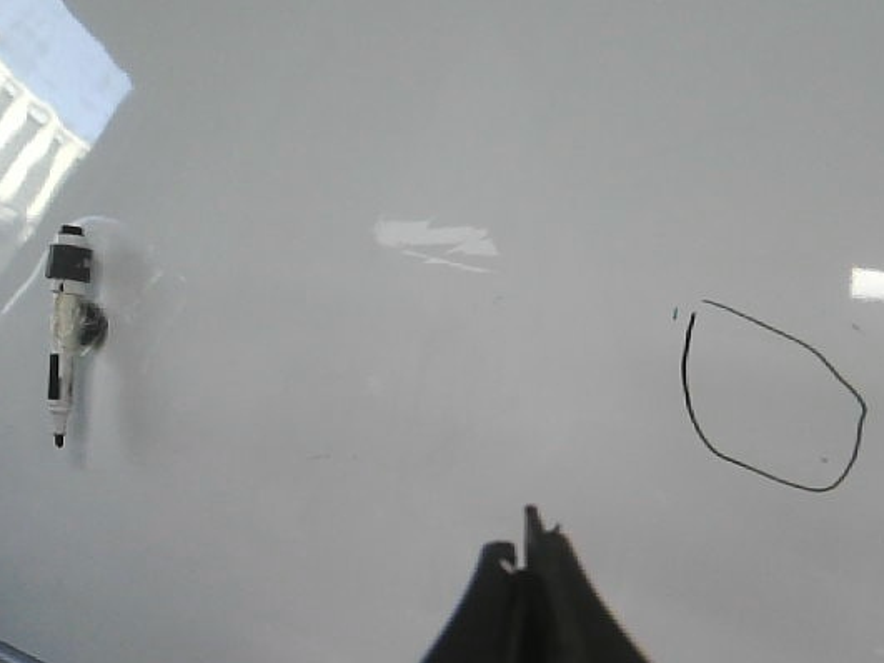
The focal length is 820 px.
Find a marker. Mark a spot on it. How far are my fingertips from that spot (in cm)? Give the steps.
Where the fingertips would meet: pixel (534, 602), depth: about 11.7 cm
Marker: pixel (70, 250), depth: about 50.8 cm
Forward = object depth - fingertip depth = 50.8 - 11.7 = 39.1 cm
Right of the fingertips: about -27.5 cm
Down from the fingertips: about -11.0 cm
Distance = sqrt(forward^2 + right^2 + down^2) = sqrt(39.1^2 + (-27.5)^2 + (-11.0)^2) = 49.1 cm
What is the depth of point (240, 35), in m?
0.48
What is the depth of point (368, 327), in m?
0.45
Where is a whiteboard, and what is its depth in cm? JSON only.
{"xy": [413, 239], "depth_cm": 43.3}
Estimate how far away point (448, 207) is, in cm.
42.4
